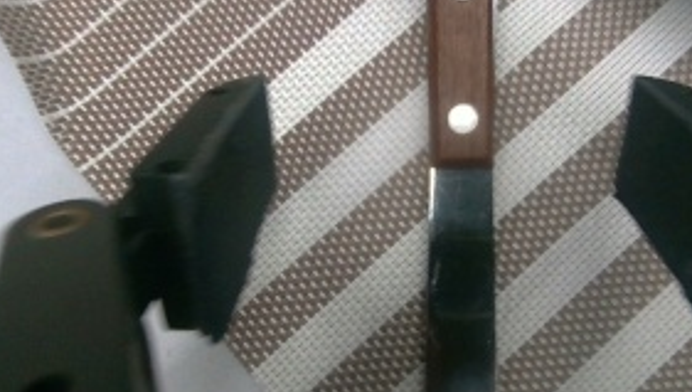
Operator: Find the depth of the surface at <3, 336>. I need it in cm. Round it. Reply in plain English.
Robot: Along the camera's viewing axis, the surface at <3, 336> is 6 cm out.
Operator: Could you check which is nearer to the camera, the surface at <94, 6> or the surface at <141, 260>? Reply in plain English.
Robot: Between the surface at <94, 6> and the surface at <141, 260>, the one that comes first in depth is the surface at <141, 260>.
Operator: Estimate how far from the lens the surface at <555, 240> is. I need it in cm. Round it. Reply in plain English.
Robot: In camera coordinates, the surface at <555, 240> has a depth of 11 cm.
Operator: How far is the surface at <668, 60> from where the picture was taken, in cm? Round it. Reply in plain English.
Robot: The camera sees the surface at <668, 60> at a depth of 11 cm.
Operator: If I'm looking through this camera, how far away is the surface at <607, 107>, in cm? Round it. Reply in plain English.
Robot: The depth of the surface at <607, 107> is 11 cm.
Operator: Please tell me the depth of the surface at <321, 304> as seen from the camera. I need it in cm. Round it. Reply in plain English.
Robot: The picture puts the surface at <321, 304> at a depth of 12 cm.
